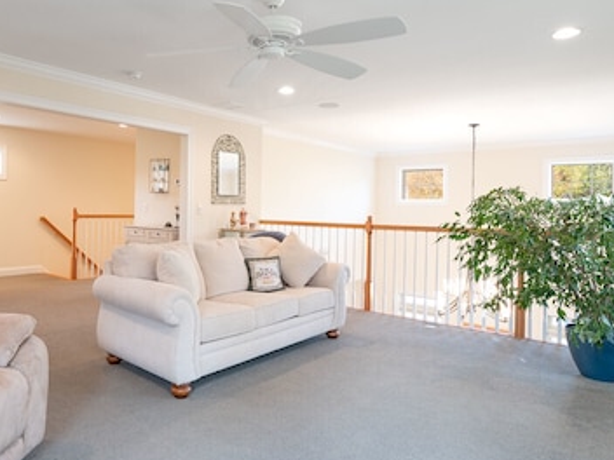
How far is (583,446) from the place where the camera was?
2731mm

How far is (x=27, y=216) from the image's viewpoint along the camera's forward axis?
6.92 meters

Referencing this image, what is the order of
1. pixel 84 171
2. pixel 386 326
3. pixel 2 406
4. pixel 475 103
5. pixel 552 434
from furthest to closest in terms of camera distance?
pixel 84 171, pixel 475 103, pixel 386 326, pixel 552 434, pixel 2 406

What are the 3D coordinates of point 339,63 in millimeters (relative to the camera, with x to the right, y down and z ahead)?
(175, -1093, 3038)

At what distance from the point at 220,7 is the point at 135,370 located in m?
2.56

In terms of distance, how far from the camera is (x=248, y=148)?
664 cm

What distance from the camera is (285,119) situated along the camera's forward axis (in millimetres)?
6762

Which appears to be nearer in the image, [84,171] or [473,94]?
[473,94]

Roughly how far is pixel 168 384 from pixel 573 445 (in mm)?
2324

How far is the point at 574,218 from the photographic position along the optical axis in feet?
11.9

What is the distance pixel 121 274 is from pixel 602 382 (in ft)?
11.7

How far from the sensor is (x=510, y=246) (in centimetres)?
379

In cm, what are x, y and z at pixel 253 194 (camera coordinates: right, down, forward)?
(-85, -54, 672)

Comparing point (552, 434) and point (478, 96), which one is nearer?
point (552, 434)

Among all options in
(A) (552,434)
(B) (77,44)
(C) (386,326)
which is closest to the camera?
(A) (552,434)

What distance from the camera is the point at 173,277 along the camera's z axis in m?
3.17

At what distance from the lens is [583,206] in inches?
142

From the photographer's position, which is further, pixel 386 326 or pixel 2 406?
pixel 386 326

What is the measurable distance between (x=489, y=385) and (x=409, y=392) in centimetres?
62

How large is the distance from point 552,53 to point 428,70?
931 mm

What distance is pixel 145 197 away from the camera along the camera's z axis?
6460 mm

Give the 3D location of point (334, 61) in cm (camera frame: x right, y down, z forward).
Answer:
(14, -110, 301)

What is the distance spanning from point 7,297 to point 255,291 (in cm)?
367
